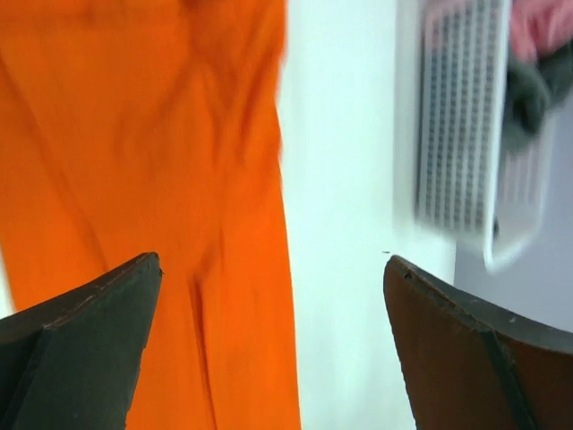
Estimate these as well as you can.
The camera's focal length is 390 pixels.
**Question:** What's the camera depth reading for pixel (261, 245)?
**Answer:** Roughly 0.341m.

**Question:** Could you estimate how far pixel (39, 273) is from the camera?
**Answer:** Roughly 0.218m.

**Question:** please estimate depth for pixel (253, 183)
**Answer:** Roughly 0.324m.

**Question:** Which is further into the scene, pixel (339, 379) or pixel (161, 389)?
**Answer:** Pixel (339, 379).

